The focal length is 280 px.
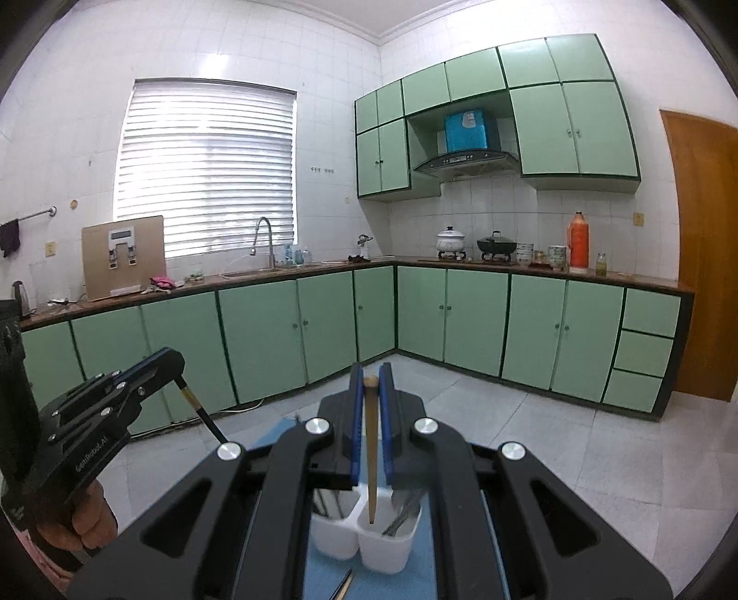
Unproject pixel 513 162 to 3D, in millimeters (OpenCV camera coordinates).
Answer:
(962, -948, 1569)

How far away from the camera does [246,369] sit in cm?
149.3

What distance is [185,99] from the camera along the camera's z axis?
132.5 cm

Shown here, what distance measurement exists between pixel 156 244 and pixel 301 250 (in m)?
1.16

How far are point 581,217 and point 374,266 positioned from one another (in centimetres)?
146.6

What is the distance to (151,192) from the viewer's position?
4.459 ft

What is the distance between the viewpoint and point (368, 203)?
265.3 cm

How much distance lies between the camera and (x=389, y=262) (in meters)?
2.18

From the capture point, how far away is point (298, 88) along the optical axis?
192.4 cm

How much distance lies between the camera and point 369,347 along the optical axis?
215.1cm

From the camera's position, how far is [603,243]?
1.44 m

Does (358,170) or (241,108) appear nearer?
(241,108)

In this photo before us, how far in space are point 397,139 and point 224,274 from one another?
1705 mm

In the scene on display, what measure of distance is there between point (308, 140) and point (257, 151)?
0.50 metres

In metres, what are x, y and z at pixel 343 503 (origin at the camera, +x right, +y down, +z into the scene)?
(-0.037, 0.276, 0.318)

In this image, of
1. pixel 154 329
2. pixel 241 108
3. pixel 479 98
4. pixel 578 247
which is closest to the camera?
pixel 154 329

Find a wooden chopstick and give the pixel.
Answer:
[371, 470]

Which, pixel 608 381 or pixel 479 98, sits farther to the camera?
pixel 479 98

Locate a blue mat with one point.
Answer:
(318, 579)
